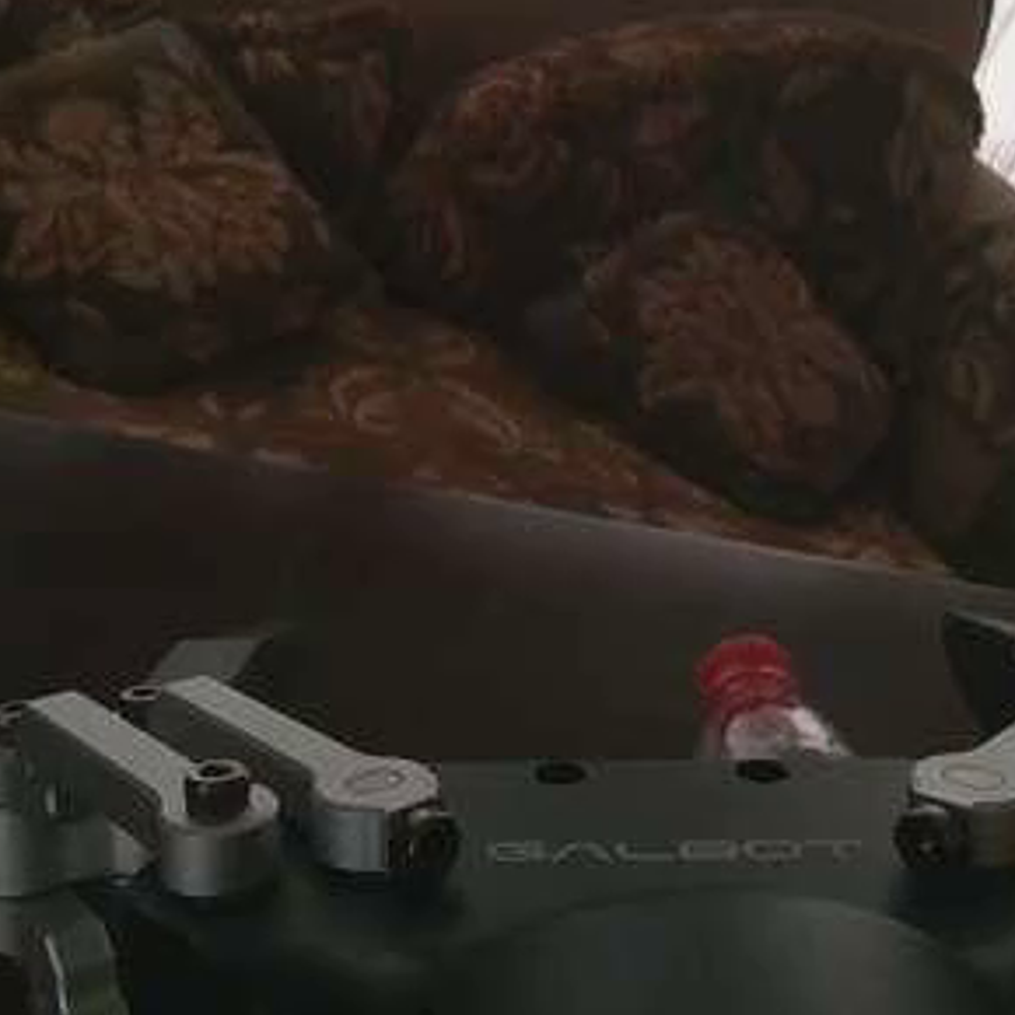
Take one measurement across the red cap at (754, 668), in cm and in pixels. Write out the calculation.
Actual size ≈ 3.1 cm
Endpoints: (697, 673), (791, 665)
Apparent size = √((791 - 697)² + (673 - 665)²) = 94 px
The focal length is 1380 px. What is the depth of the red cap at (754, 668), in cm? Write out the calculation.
Depth = focal length · actual size / apparent size = 1380 · 3.1 / 94 = 45.5 cm
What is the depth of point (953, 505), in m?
1.57
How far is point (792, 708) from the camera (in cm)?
42.7
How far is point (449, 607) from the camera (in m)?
0.48
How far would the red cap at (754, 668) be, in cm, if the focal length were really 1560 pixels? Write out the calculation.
Depth = focal length · actual size / apparent size = 1560 · 3.1 / 94 = 51.4 cm
